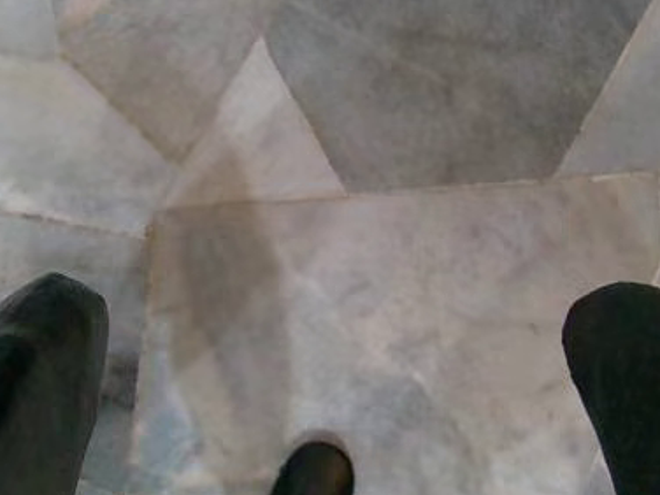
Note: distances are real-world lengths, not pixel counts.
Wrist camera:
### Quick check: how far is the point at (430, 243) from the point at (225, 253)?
19 centimetres

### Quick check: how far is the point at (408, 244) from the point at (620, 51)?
28 centimetres

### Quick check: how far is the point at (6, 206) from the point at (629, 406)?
68 centimetres

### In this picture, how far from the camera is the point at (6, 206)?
67 centimetres

